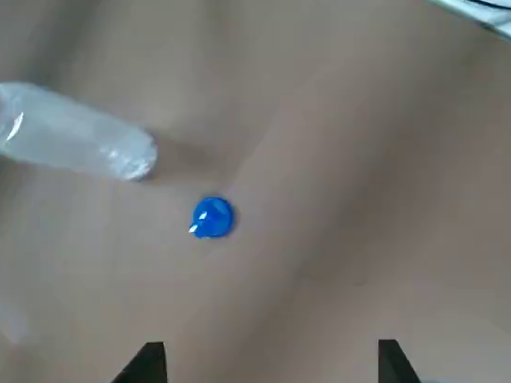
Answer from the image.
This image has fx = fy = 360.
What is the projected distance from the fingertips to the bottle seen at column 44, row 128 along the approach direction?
approximately 26.8cm
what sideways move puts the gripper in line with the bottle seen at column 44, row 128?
left by 27.9cm
